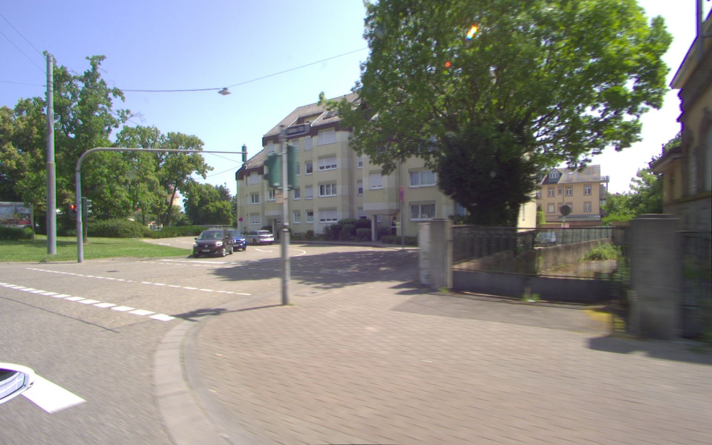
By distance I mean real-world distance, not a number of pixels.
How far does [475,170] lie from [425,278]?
6775 millimetres

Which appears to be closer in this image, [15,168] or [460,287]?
[460,287]

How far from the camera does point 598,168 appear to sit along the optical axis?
258 ft

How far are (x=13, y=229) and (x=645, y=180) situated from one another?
66.7 meters

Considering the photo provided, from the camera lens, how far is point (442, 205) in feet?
94.3

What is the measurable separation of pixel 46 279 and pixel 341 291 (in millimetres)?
10210

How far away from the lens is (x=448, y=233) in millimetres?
7959

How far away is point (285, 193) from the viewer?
715 cm

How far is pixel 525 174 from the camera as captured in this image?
659 inches

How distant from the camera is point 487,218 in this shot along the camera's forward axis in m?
14.6

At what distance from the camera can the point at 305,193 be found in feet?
139

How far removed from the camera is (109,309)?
23.5ft

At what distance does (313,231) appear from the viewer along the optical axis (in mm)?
38899

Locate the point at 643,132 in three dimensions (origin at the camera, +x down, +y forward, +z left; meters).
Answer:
(-3.85, 15.13, -11.93)

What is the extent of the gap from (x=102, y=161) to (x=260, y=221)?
2064cm

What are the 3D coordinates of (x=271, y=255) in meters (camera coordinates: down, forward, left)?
(1.52, 22.16, 5.16)

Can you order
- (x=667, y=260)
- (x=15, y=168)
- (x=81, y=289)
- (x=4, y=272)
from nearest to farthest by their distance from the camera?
(x=667, y=260), (x=81, y=289), (x=4, y=272), (x=15, y=168)

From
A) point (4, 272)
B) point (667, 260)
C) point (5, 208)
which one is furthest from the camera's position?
point (5, 208)

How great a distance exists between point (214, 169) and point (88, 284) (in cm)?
7044

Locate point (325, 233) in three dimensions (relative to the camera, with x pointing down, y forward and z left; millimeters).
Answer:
(436, 36599, 3152)

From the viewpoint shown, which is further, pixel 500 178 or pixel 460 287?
pixel 500 178

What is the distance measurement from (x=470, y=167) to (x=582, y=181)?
3026 inches
